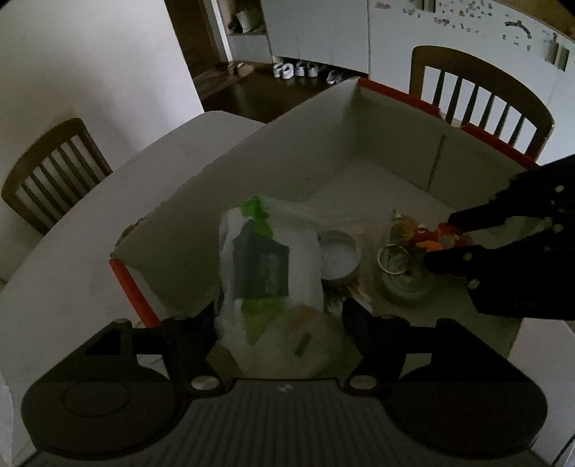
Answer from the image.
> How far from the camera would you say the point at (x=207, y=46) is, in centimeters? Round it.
226 centimeters
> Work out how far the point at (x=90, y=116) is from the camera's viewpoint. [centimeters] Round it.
75 centimeters
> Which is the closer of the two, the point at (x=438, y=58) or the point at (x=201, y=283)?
the point at (x=201, y=283)
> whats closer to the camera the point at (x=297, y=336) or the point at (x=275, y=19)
the point at (x=297, y=336)
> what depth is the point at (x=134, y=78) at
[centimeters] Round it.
80 centimeters
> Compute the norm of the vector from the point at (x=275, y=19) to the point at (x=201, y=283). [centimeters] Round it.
235 centimeters
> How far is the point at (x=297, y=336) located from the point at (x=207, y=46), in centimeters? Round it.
312 centimeters
